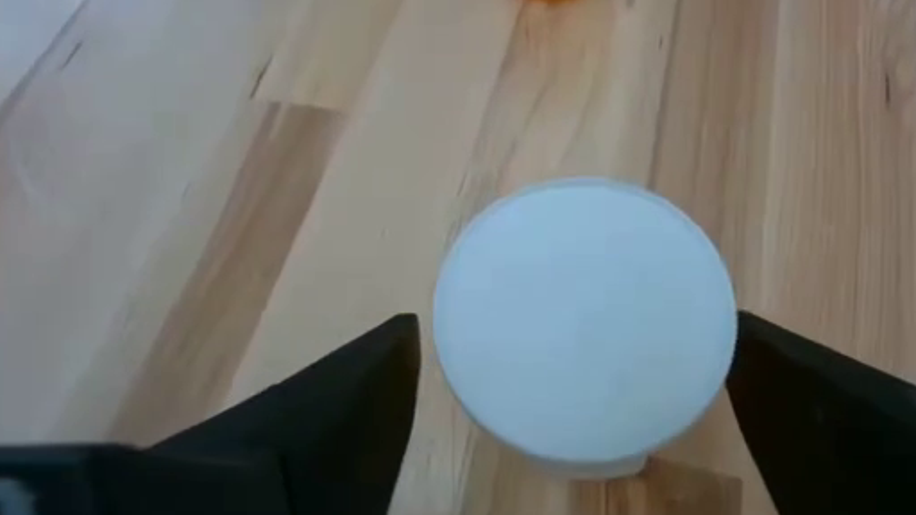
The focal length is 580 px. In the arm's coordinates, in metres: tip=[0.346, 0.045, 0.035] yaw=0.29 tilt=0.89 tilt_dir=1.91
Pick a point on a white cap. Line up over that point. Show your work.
White cap: at (584, 320)
Going straight down, the gripper lands at: (577, 339)
Gap right in the picture ≈ 0.000 m
Gap up in the picture ≈ -0.007 m, after correcting for the viewing angle (in raw pixels, the point is above the landing spot)
Picture right, in the arm's axes = (cos(yaw), sin(yaw)) = (cos(0.29), sin(0.29)) = (0.958, 0.286)
Picture up, in the arm's axes = (-sin(yaw), cos(yaw)) = (-0.286, 0.958)
Move = gap right × picture right + gap up × picture up = 0.000 × (0.958, 0.286) + (-0.007) × (-0.286, 0.958) = (0.002, -0.007) m
Target = tip + move = (0.346, 0.045) + (0.002, -0.007) = (0.348, 0.038) m
Length of the move = √(0.002² + (-0.007)²) = 0.007 m
Lined up to begin with (within 0.02 m)? 0.007 < 0.02, so yes
